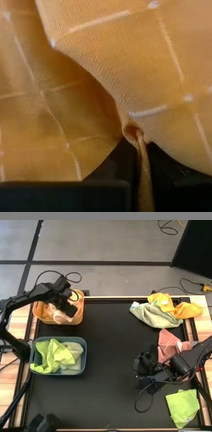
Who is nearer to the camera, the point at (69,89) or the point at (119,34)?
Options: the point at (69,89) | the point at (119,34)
the point at (119,34)

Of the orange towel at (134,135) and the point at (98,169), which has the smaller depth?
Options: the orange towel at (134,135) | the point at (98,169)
the point at (98,169)

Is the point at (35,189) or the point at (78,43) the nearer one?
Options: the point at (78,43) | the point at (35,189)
the point at (35,189)

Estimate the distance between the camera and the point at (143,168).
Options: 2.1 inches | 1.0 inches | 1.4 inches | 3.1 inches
3.1 inches

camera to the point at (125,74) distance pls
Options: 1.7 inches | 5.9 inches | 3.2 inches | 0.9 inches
3.2 inches

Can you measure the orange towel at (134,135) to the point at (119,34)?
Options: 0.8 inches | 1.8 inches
1.8 inches

